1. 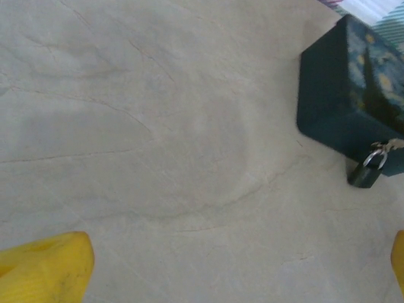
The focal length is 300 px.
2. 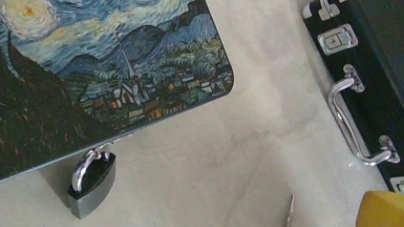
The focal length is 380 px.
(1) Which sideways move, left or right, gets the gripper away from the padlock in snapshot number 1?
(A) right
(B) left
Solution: (B)
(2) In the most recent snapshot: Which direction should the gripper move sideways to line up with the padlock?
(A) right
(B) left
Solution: (B)
